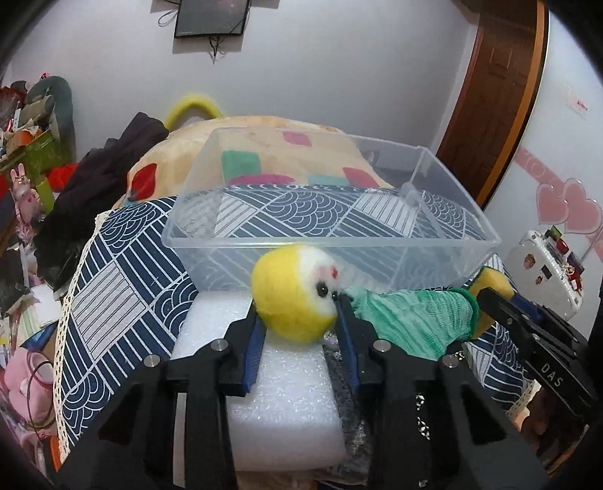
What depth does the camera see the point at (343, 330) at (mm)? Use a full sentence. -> Relative to the camera, the point at (343, 330) sits at a depth of 90 mm.
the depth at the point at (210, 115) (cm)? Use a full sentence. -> The point at (210, 115) appears at a camera distance of 119.6 cm.
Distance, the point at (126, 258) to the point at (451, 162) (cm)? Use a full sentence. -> The real-world distance between the point at (126, 258) and the point at (451, 162) is approximately 232.8 cm.
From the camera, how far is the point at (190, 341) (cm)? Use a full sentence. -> Looking through the camera, the point at (190, 341) is about 10.3 cm away.
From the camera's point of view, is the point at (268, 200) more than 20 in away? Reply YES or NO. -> NO
